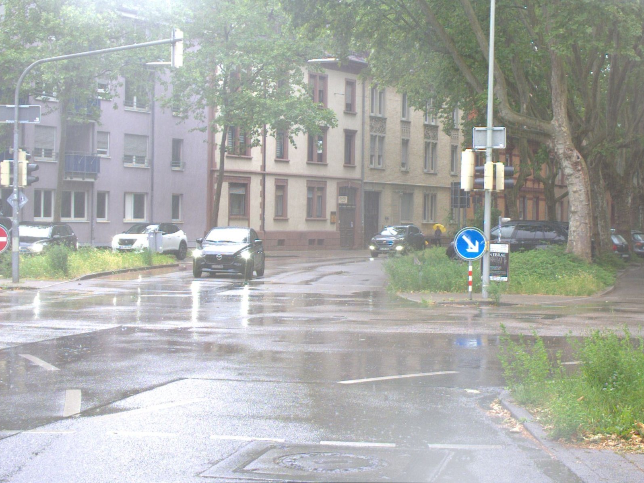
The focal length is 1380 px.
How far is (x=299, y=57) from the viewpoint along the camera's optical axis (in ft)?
212

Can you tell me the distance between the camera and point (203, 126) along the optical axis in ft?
235

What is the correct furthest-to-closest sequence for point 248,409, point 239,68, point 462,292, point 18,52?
point 239,68 > point 18,52 > point 462,292 > point 248,409

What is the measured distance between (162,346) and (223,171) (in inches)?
2291

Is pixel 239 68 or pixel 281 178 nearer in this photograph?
pixel 239 68

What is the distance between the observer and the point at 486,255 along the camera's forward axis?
2765 cm

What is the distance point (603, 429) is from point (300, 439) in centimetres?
209

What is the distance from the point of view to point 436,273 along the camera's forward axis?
32.6m

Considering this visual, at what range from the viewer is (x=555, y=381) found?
11462 millimetres

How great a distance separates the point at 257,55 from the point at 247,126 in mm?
3430

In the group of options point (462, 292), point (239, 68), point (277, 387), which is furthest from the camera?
point (239, 68)

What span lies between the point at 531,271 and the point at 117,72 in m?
25.7

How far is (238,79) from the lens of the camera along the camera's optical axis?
218 ft

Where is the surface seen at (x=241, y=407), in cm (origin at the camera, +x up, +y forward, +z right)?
(-129, 1076, -63)

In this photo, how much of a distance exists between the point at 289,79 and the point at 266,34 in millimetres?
2515

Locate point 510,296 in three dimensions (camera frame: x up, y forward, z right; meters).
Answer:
(-1.06, 27.07, 3.69)

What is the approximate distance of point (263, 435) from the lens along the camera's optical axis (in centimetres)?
953

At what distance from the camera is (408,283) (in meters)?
32.8

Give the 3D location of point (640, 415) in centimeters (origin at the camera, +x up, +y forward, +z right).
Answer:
(-124, 989, 228)

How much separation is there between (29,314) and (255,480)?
22.8m

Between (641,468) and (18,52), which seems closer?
(641,468)

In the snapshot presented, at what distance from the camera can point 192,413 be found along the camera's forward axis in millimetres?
10596

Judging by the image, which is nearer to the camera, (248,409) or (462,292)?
(248,409)
